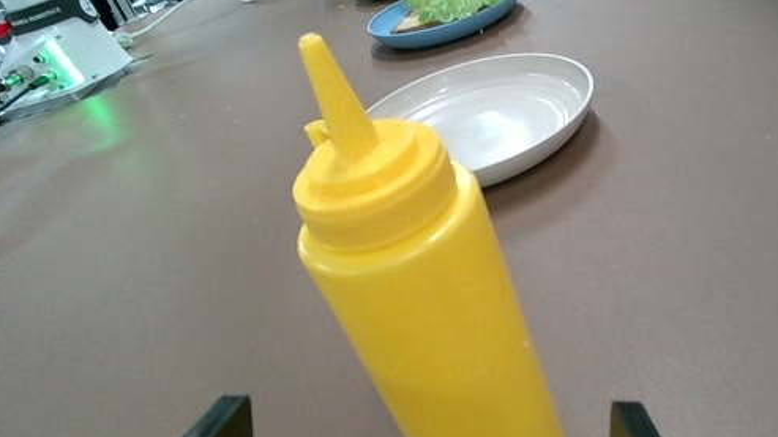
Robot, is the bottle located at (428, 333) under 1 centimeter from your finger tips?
no
